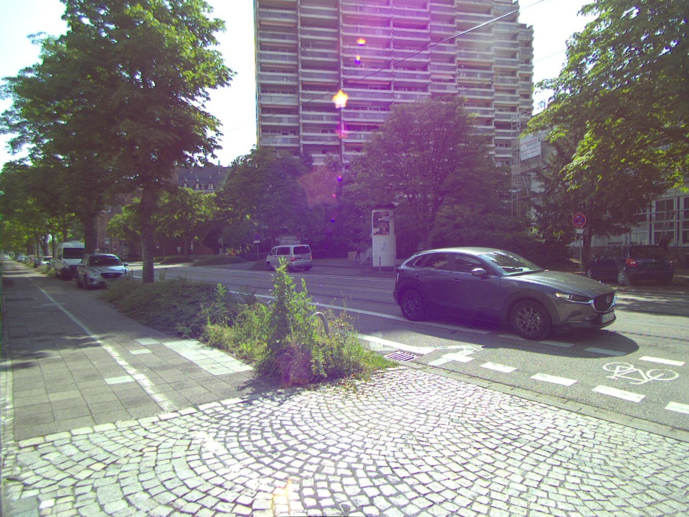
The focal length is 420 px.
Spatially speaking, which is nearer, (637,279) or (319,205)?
(637,279)

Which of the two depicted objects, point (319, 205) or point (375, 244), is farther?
point (319, 205)

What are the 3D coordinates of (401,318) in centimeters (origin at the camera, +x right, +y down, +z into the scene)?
(124, 128, 946)

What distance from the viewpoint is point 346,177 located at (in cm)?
4738

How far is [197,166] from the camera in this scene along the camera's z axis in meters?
13.3

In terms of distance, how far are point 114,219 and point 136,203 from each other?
237 ft

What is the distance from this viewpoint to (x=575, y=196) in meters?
21.6

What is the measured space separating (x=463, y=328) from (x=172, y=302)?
6.06m

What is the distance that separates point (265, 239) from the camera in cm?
5589

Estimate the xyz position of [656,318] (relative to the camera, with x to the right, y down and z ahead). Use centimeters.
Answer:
(617, 114, 872)

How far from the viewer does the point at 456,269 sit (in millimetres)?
8810

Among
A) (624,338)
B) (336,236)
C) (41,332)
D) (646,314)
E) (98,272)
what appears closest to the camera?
(624,338)

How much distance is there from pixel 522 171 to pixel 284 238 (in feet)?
85.9

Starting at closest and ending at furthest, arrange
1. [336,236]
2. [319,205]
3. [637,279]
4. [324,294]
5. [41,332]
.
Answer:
1. [41,332]
2. [324,294]
3. [637,279]
4. [319,205]
5. [336,236]

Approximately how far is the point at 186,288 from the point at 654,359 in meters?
8.79

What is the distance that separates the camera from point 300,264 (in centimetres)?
3114

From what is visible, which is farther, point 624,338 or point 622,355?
point 624,338

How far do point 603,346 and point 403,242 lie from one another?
2761 centimetres

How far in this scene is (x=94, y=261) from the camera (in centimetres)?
2041

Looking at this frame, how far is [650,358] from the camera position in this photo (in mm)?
5972

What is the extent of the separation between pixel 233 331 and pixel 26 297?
10.7 meters

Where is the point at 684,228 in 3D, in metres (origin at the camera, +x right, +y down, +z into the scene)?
(20.36, -1.71, 26.45)

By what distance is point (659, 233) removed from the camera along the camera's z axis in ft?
80.2
